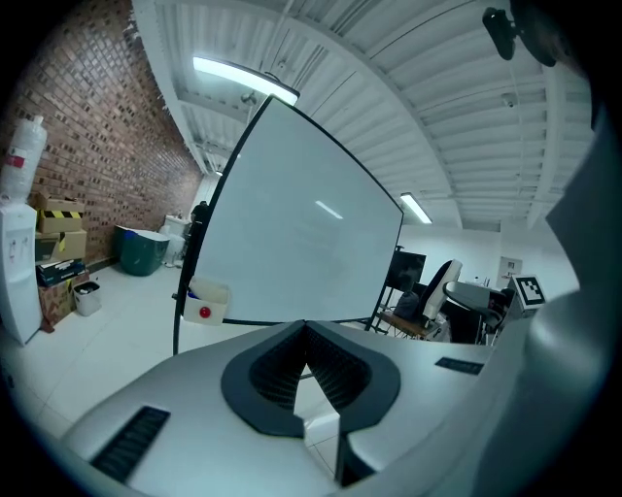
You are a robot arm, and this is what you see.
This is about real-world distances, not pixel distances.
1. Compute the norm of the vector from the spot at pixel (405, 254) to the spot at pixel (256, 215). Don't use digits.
two hundred seventy-two centimetres
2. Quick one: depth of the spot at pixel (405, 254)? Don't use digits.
two hundred thirty-six centimetres
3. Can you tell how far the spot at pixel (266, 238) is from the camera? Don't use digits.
fifty-one centimetres
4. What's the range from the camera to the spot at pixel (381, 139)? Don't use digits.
one hundred sixty-eight centimetres
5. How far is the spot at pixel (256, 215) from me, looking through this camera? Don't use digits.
forty-seven centimetres
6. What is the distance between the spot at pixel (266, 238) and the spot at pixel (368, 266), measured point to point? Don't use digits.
sixty-eight centimetres
